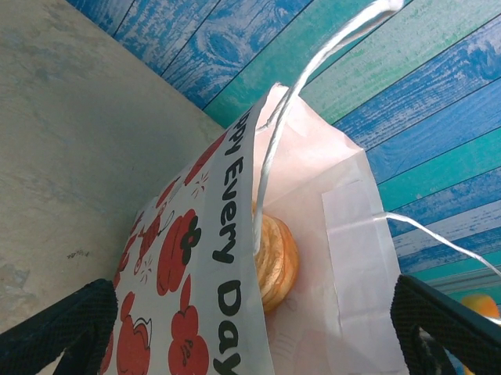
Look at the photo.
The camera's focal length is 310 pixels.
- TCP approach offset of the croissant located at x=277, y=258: 5 in
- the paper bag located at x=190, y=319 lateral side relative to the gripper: left
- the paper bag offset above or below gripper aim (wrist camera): down 2 in
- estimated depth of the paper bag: 6 in
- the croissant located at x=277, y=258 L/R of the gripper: right
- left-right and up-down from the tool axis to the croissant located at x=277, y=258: right 1 in, down 4 in
